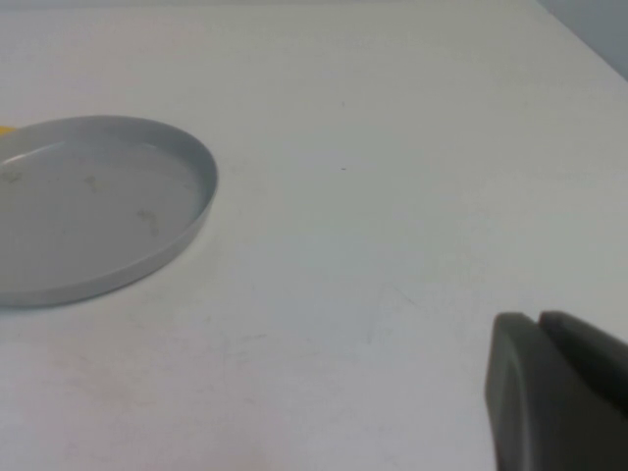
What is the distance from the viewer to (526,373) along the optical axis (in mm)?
92

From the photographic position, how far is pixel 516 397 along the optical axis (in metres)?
0.086

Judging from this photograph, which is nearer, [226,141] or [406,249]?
[406,249]

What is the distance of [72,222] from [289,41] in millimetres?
368

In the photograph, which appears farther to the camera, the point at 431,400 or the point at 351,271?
the point at 351,271

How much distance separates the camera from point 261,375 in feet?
0.948

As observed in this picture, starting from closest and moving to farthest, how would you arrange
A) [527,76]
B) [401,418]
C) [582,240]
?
[401,418]
[582,240]
[527,76]

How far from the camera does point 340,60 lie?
0.614 meters

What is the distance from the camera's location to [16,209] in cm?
39.3

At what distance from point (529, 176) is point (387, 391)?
9.16 inches

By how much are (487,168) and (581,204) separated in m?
0.071

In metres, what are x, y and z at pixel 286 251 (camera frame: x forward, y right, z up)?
(0.364, -0.016, -0.002)

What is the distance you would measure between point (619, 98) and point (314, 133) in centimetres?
28.8

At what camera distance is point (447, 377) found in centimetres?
29.0

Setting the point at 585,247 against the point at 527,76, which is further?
the point at 527,76

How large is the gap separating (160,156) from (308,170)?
0.364ft

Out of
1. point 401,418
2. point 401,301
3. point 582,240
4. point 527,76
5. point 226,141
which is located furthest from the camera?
point 527,76

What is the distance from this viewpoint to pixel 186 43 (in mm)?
644

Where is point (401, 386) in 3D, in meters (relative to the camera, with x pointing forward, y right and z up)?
(0.285, 0.043, -0.066)

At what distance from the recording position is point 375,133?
1.601 ft

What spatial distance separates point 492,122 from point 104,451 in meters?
0.399

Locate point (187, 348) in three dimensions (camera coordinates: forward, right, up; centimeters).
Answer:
(30.1, -6.3, -5.1)

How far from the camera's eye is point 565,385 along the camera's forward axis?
0.089m
